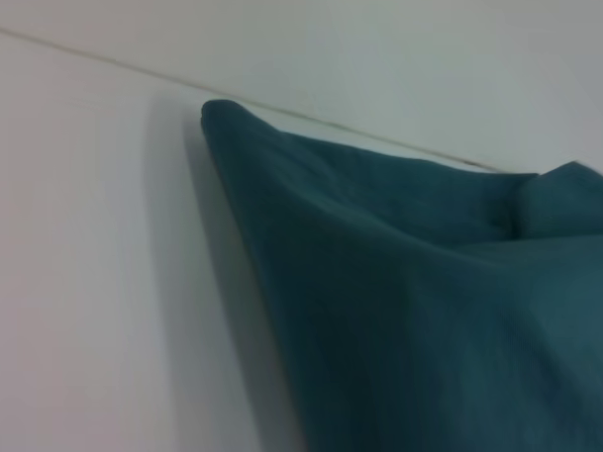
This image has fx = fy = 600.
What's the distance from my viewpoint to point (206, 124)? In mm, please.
255 millimeters
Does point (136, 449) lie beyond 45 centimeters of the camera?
No
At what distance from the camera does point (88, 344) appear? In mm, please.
190 millimeters
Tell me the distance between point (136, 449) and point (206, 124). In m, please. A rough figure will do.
0.13 meters
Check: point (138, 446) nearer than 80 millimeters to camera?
No
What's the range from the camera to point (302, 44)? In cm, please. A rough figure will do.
34 centimeters
